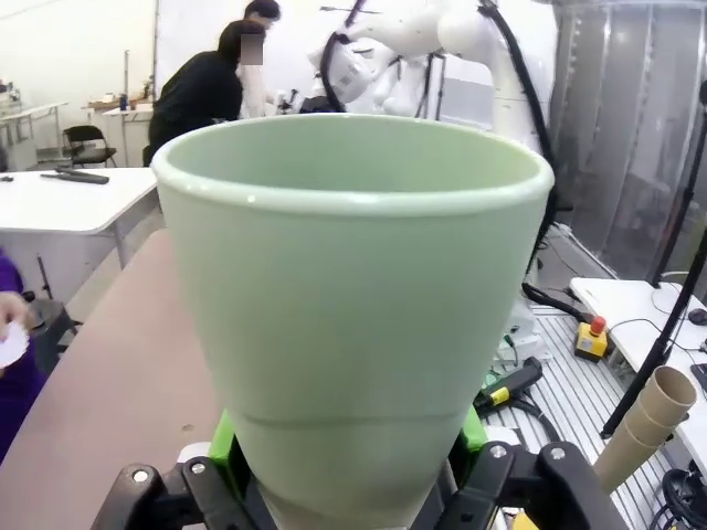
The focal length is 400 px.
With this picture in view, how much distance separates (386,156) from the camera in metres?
0.111

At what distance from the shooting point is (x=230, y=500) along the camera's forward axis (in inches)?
3.05

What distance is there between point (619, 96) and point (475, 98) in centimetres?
201.2

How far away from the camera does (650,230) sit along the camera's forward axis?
270.6 centimetres

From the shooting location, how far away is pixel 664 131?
2400 mm

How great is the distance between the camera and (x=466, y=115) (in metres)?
2.296

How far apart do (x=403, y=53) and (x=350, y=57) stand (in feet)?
0.481

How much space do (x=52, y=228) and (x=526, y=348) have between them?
4.101 feet

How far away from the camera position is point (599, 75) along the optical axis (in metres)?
3.160

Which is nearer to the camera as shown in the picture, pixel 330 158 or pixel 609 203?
pixel 330 158

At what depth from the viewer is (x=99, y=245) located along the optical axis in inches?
94.28

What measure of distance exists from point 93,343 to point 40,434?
0.188 metres

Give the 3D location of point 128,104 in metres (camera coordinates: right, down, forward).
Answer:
(-1.945, -1.445, 2.891)

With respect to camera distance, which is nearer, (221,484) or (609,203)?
(221,484)

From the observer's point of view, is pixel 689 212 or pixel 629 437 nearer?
pixel 629 437

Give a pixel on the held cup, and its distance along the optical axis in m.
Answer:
(354, 310), 0.055 m

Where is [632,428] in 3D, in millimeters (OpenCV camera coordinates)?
(419, 238, 459)

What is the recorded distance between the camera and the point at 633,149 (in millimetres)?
2842
